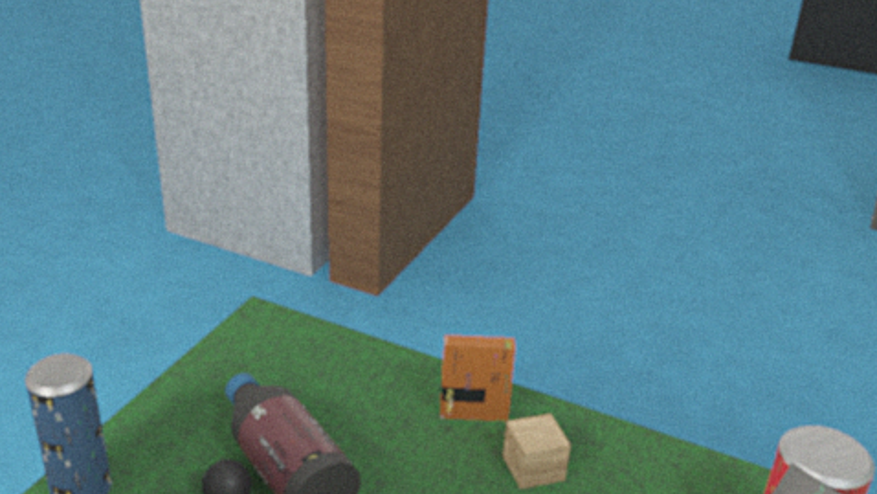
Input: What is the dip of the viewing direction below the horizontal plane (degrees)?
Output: 31
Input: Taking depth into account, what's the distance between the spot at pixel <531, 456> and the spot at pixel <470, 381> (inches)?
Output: 4
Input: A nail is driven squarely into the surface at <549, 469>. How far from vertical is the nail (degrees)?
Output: 90
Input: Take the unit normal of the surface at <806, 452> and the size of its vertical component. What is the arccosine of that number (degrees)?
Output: 0
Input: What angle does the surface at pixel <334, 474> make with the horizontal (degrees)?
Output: 89
